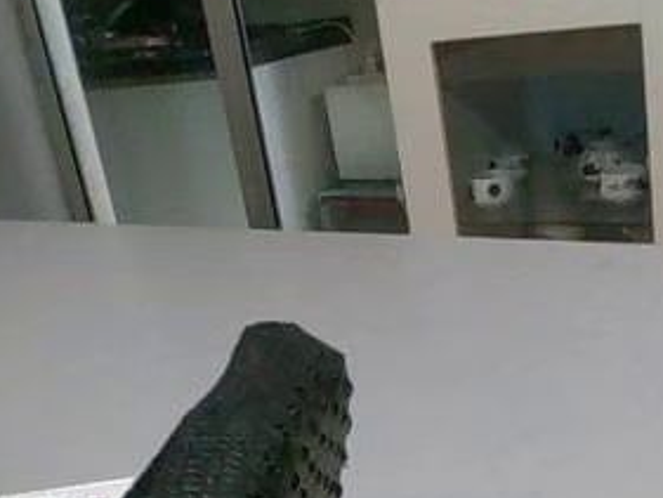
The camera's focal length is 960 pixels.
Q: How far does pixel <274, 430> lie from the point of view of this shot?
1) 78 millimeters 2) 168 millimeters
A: 1
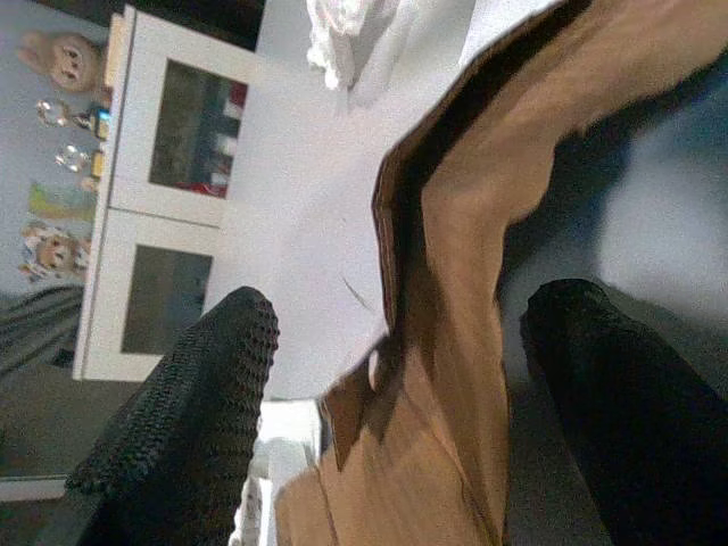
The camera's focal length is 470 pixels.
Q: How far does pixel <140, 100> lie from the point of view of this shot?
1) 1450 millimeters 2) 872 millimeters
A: 2
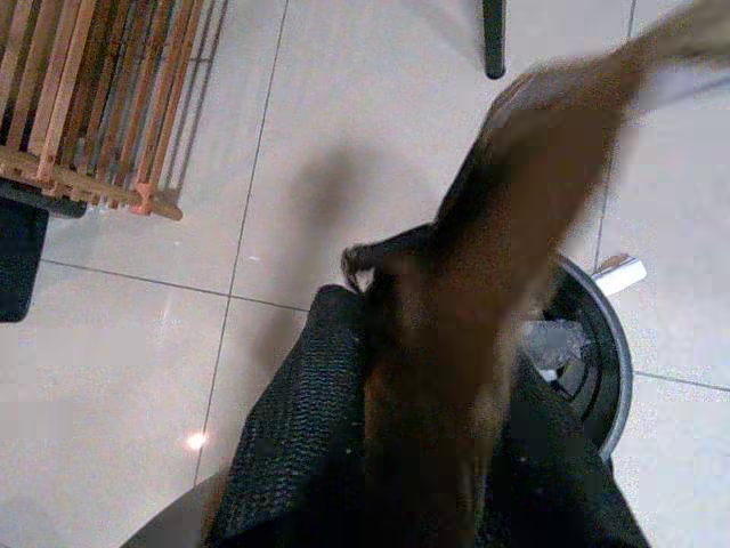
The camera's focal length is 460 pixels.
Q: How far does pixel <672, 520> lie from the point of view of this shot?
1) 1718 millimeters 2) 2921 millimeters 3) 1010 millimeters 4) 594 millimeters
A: 4
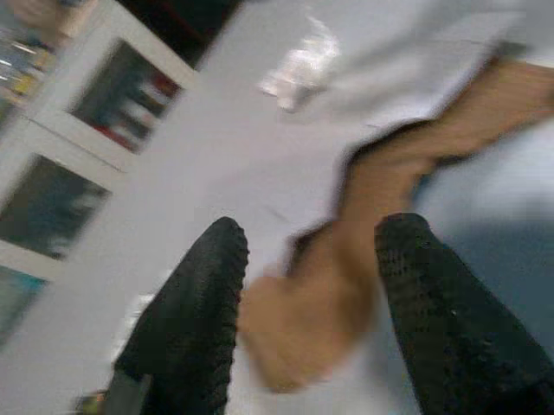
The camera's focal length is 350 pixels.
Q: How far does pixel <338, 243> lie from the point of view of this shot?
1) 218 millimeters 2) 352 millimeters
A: 1
